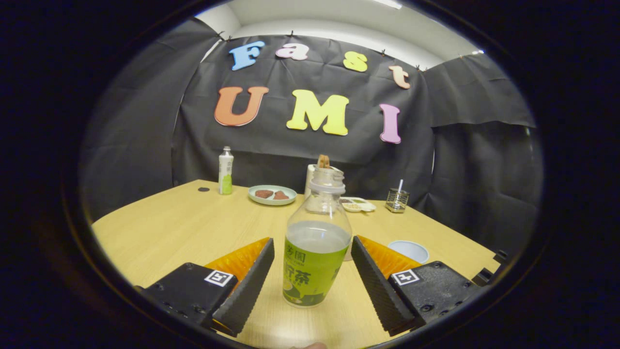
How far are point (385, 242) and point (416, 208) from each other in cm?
85.8

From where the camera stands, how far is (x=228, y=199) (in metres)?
0.527

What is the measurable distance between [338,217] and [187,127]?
1023mm

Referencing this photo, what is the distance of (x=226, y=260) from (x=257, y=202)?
48.3 cm

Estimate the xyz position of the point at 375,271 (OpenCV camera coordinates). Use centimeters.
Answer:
(4.1, 7.2, 7.9)

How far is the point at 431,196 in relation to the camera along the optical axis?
2.993 feet

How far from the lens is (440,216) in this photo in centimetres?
77.6

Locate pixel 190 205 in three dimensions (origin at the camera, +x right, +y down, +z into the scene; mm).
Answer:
(-395, 101, 372)

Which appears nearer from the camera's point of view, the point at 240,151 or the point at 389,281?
the point at 389,281

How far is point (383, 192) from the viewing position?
918 mm

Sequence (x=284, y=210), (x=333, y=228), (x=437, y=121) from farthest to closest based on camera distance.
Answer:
(x=437, y=121) > (x=284, y=210) > (x=333, y=228)

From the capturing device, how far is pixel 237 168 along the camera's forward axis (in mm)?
777

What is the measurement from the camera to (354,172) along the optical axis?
2.878ft

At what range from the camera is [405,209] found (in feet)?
2.245

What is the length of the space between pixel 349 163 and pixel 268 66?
92.0 cm

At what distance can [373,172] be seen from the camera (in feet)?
2.933

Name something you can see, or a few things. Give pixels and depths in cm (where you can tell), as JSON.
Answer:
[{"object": "green label", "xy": [314, 270], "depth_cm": 10.8}, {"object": "pale wooden bench", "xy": [169, 228]}, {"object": "pale blue cup", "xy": [409, 250]}]

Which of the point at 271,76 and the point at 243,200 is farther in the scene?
the point at 271,76
